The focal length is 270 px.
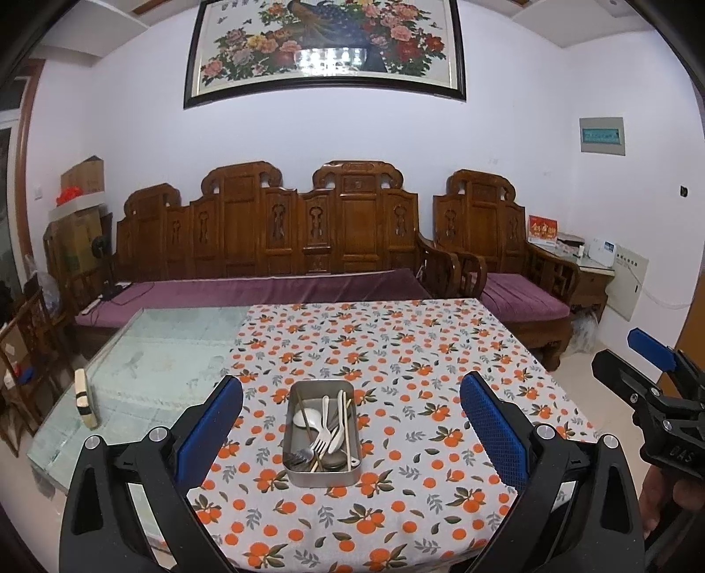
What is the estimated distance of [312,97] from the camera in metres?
1.260

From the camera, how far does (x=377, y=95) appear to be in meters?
1.276

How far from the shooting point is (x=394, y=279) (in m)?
1.439

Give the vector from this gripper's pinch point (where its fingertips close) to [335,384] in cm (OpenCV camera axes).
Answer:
(-3.2, 13.4, 39.2)

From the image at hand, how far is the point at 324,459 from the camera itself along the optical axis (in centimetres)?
38.7

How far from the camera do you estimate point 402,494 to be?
1.116 feet

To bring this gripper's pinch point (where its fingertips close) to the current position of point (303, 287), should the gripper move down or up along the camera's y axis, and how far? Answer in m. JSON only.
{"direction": "up", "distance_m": 0.098}

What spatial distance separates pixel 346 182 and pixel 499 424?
156.3 centimetres

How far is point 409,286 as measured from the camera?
136.0 centimetres

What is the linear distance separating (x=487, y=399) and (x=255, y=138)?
172.2 centimetres

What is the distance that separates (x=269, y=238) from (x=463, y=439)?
1.415 metres

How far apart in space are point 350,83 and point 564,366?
218.7 centimetres

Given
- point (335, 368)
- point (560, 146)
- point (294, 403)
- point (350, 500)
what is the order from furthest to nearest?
point (560, 146), point (335, 368), point (294, 403), point (350, 500)

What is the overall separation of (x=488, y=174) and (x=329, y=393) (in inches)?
65.13

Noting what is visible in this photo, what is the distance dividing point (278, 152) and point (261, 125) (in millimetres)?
216

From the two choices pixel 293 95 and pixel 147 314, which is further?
pixel 293 95

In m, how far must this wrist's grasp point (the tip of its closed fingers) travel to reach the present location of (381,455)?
0.372

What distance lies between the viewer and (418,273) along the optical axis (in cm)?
148.7

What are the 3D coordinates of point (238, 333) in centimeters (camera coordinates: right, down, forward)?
(-34.6, 10.1, 76.9)

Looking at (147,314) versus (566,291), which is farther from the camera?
(566,291)

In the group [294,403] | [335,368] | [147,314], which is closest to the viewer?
[294,403]

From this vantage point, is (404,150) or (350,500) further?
(404,150)

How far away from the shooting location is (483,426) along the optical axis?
87mm

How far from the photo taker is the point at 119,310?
1078mm

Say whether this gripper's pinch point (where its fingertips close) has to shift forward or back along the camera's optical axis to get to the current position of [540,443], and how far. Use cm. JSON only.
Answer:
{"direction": "back", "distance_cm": 7.1}

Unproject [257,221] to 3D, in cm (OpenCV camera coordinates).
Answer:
(-55.6, -46.4, 147.7)

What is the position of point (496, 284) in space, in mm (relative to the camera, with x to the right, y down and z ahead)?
(818, -90, 1376)
